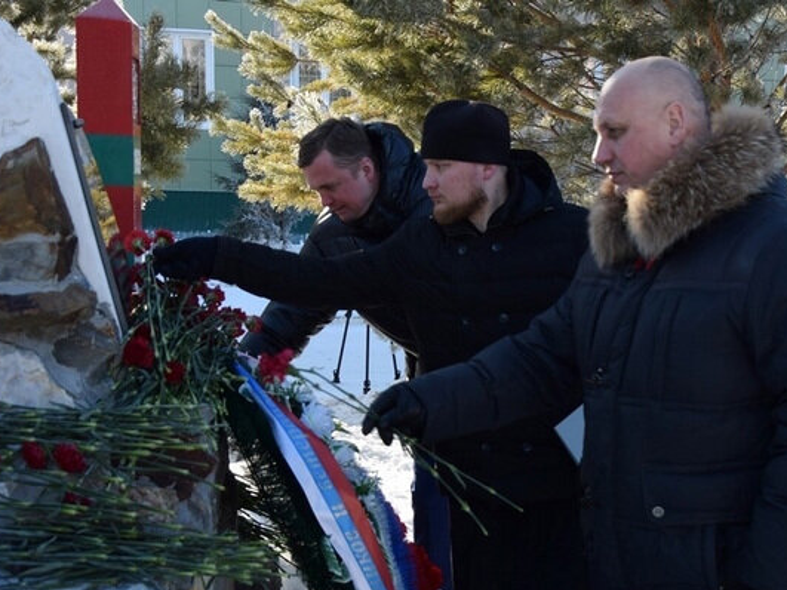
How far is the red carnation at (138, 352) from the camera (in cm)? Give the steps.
Edge pixels: (138, 336), (138, 368)
Actual span ≈ 7.5 cm
Apparent span = 368 - 336 = 32 px
Focal length ≈ 1170 px
Depth = focal length × actual span / apparent span = 1170 × 7.5 / 32 = 274.2 cm
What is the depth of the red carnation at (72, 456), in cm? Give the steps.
Edge pixels: (53, 459), (85, 459)
Actual span ≈ 6.3 cm
Apparent span = 85 - 53 = 32 px
Depth = focal length × actual span / apparent span = 1170 × 6.3 / 32 = 230.3 cm
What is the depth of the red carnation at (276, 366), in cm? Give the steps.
Edge pixels: (259, 359), (293, 359)
Actual span ≈ 8.8 cm
Apparent span = 293 - 259 = 34 px
Depth = focal length × actual span / apparent span = 1170 × 8.8 / 34 = 302.8 cm
